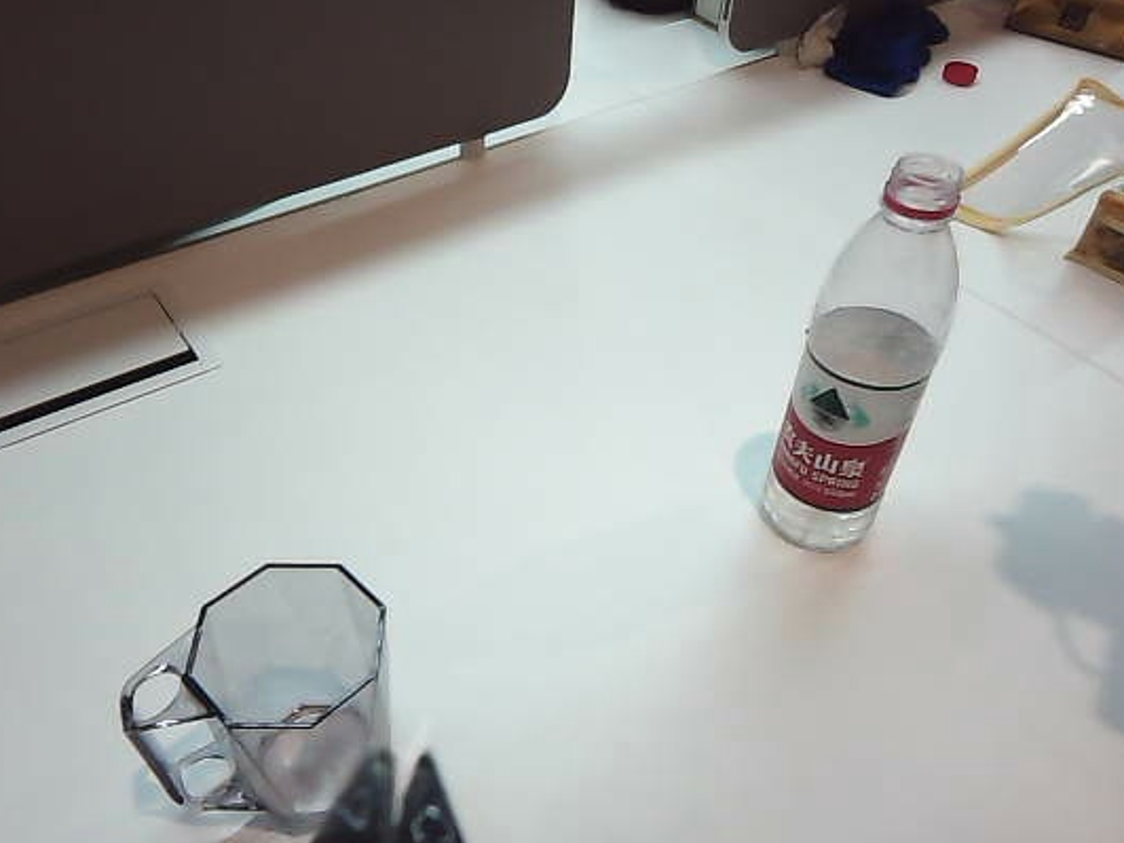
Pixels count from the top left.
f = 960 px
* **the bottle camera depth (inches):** 18
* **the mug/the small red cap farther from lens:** small red cap
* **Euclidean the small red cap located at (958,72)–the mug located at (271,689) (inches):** 37
